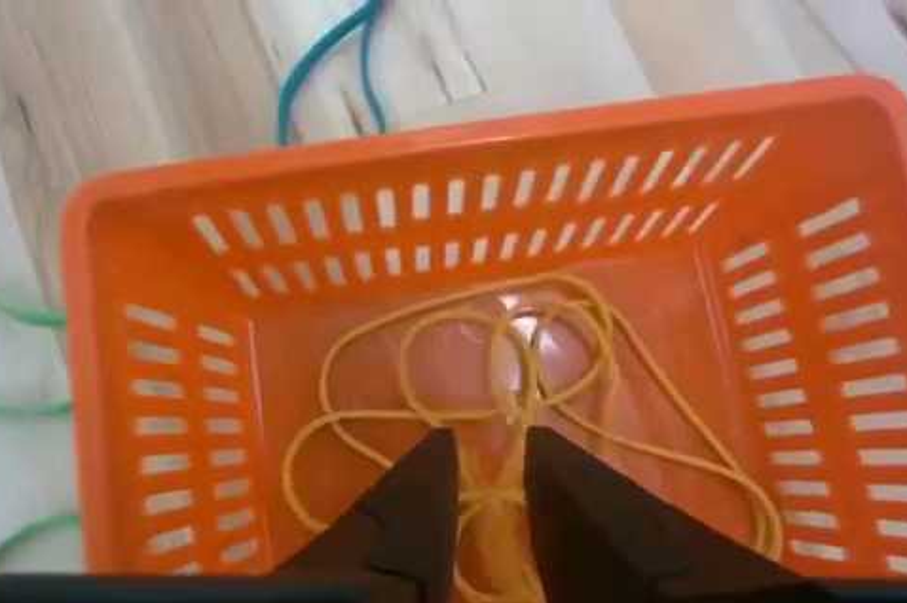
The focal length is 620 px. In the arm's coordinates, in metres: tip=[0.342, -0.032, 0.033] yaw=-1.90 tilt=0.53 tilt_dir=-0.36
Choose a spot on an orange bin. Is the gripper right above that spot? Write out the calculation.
Orange bin: at (167, 342)
Going straight down, the gripper lands at: (473, 451)
Error right in the image: about -0.063 m
Error up in the image: about 0.021 m
Image right, in the arm's axes = (cos(yaw), sin(yaw)) = (cos(-1.90), sin(-1.90)) = (-0.323, -0.946)
Image up, in the arm's axes = (-sin(yaw), cos(yaw)) = (0.946, -0.323)
Move = error right * image right + error up * image up = -0.063 * (-0.323, -0.946) + 0.021 * (0.946, -0.323) = (0.040, 0.053) m
Target = tip + move = (0.342, -0.032) + (0.040, 0.053) = (0.382, 0.021) m
Length of the move = sqrt(0.040^2 + 0.053^2) = 0.066 m
Lined up (within 0.02 m)? 0.066 >= 0.02, so no
